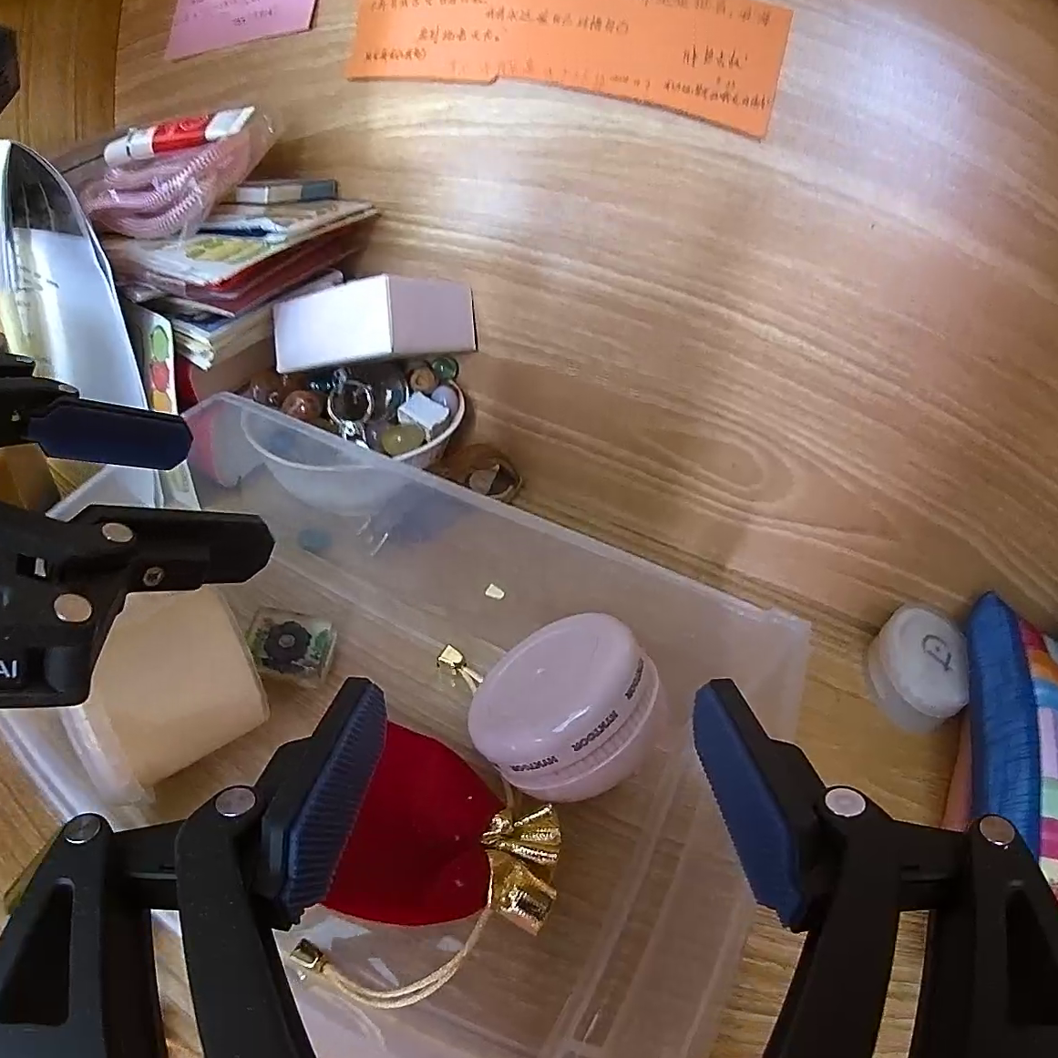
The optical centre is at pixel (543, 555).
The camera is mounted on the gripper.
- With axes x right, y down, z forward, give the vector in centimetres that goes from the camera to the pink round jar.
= (0.8, 4.8, 15.4)
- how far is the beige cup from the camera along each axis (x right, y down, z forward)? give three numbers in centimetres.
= (-10.9, 4.2, 13.9)
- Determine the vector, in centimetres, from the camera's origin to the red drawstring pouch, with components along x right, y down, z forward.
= (-3.8, 8.6, 14.8)
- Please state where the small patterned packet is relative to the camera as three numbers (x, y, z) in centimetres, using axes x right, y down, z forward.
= (-9.6, 3.6, 20.3)
